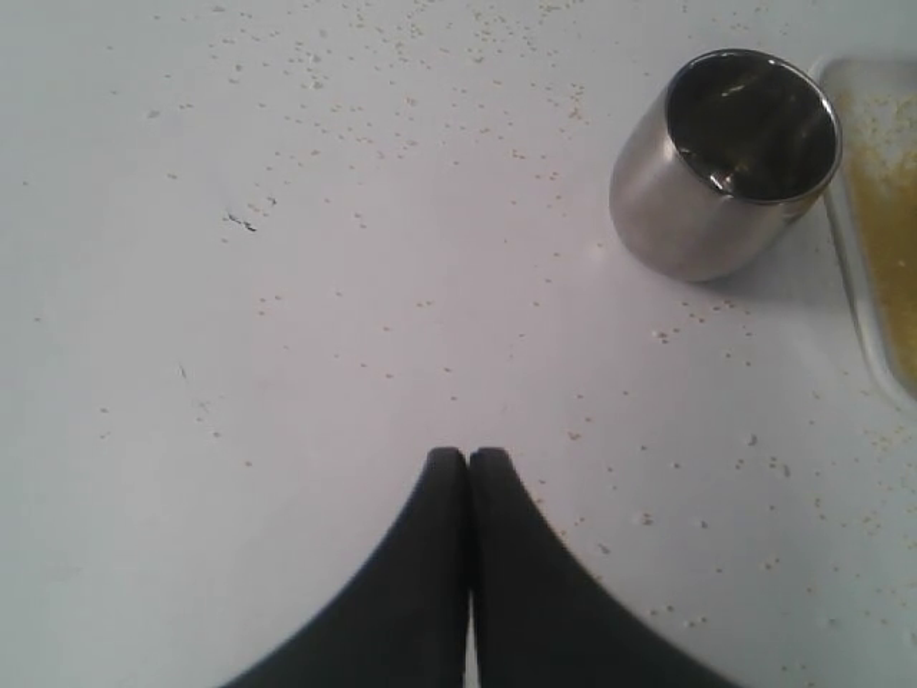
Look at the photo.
Let's figure out how wide the small steel cup at (734, 151) is. A rough figure will do.
6 centimeters
How far does the small steel cup at (734, 151) lie from the point of view of this shot?
A: 30 centimeters
B: 16 centimeters
A
